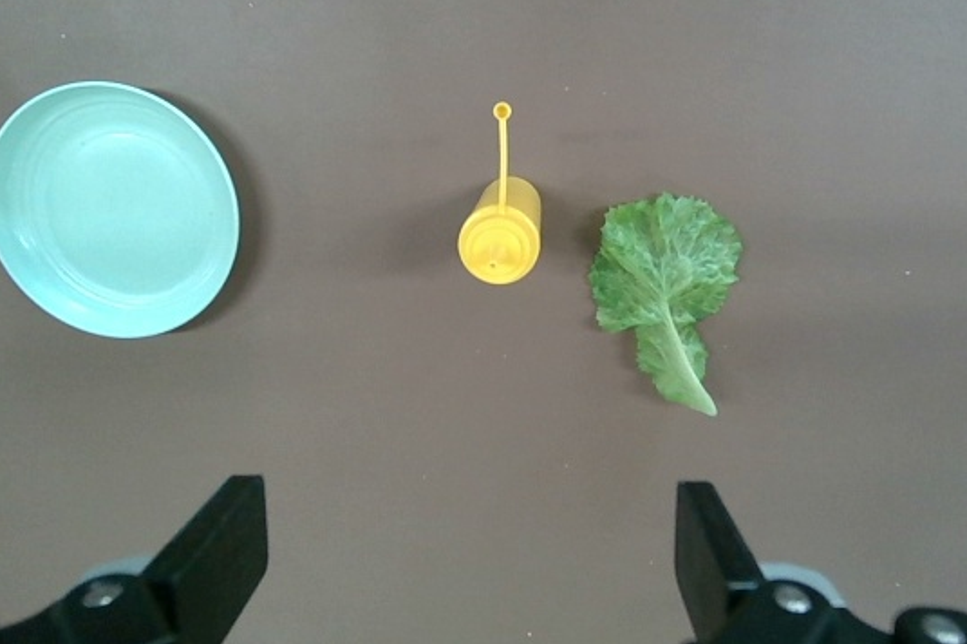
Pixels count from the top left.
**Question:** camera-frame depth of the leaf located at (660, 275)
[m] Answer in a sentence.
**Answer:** It's about 0.532m away.

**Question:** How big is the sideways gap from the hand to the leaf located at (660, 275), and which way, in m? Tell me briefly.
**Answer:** Maybe 0.119m to the right.

